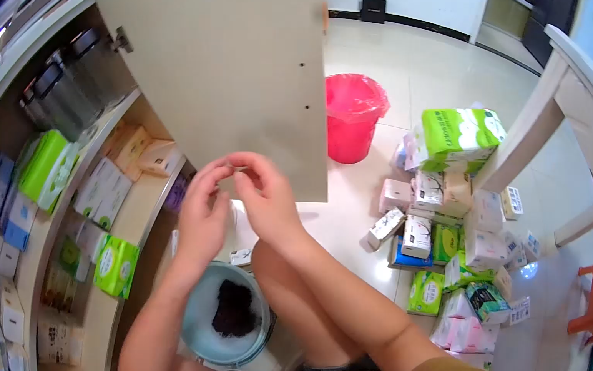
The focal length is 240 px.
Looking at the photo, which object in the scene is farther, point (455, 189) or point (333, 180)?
point (333, 180)

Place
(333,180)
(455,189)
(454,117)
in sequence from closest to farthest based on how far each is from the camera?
(454,117)
(455,189)
(333,180)

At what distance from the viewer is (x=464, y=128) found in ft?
1.631

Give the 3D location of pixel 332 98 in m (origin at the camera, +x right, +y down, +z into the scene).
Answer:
(0.131, -0.326, 0.833)

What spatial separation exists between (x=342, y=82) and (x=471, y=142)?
0.501m

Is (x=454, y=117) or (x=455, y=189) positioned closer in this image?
(x=454, y=117)

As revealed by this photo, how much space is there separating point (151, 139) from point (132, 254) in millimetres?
323

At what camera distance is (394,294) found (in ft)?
2.149

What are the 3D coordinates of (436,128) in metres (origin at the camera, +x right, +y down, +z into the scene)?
(0.357, -0.151, 0.517)

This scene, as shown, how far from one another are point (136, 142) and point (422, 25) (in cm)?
232.9

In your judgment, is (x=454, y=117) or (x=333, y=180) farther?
(x=333, y=180)

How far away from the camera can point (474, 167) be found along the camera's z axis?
22.16 inches

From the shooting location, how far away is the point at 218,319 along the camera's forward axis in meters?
0.567

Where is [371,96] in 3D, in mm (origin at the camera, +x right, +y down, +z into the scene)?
(255, -308, 750)

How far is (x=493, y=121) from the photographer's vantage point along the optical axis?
0.481 meters

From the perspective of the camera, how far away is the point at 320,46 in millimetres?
317

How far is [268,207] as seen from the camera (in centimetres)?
25.6

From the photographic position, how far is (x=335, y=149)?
879 millimetres

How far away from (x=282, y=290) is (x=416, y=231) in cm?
50.2

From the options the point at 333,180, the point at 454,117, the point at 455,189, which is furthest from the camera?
the point at 333,180

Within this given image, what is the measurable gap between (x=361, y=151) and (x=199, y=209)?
70.7 cm

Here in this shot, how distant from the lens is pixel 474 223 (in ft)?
1.651

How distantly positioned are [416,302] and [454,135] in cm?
48.8
